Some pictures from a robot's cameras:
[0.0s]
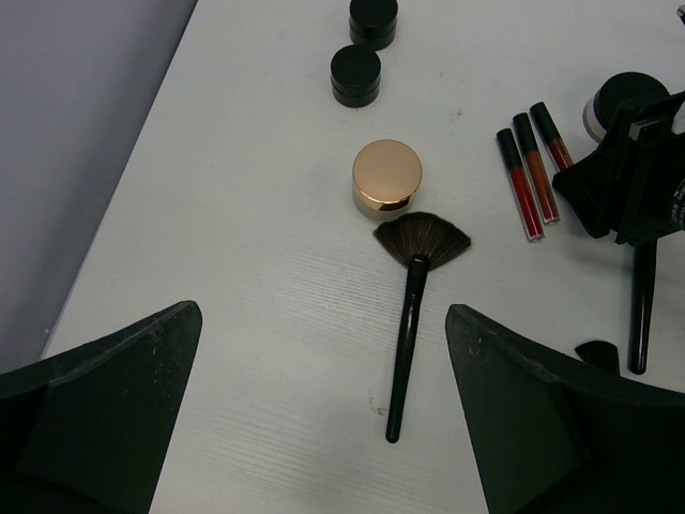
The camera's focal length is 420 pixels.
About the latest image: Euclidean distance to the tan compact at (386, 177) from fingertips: 20.0 centimeters
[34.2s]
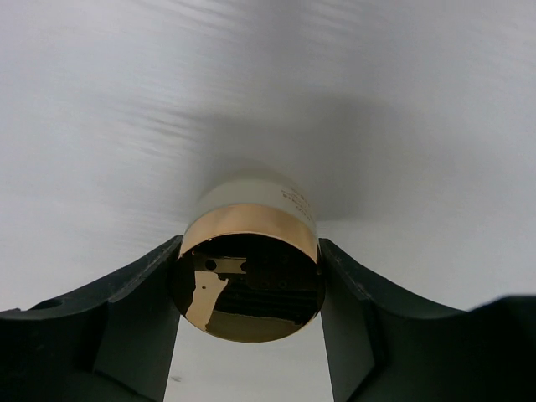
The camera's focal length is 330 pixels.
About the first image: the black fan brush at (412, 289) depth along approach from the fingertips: 11.9 centimeters
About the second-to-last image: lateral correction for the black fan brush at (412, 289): Right
